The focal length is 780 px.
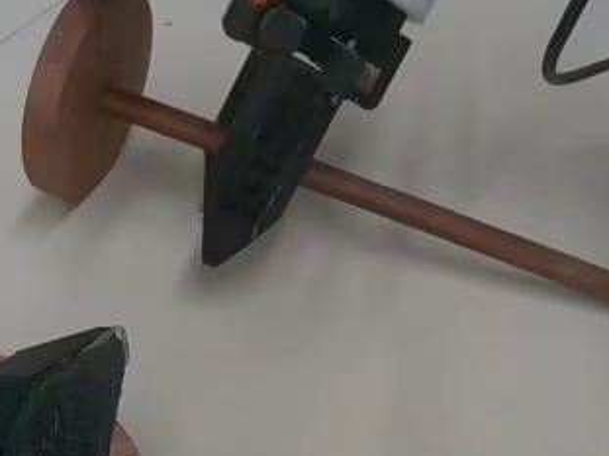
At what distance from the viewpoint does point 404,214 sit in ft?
0.954

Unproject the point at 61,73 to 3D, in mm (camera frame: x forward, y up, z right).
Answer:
(266, 52, -81)

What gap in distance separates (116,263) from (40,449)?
0.719ft

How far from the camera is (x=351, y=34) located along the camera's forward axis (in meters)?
0.255

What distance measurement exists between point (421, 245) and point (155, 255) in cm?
10.4

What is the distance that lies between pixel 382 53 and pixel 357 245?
0.077 metres

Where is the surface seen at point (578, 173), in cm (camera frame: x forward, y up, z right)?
(37.0, 2.6, 13.2)

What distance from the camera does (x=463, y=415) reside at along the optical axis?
0.246m

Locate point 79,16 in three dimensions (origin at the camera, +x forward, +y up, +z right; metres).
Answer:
(0.273, 0.072, -0.077)

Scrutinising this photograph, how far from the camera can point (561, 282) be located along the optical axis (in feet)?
0.950

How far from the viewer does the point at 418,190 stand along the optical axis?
13.43 inches

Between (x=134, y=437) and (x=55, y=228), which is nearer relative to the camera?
(x=134, y=437)

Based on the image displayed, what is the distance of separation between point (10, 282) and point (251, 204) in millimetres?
92

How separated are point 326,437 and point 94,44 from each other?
15.8 centimetres

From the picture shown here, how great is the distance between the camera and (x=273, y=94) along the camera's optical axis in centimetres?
24.7

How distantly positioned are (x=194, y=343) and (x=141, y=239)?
57 mm

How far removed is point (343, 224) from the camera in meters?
0.316

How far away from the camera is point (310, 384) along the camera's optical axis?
0.821 ft

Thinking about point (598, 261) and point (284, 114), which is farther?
point (598, 261)

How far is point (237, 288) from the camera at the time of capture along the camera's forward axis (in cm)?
28.2
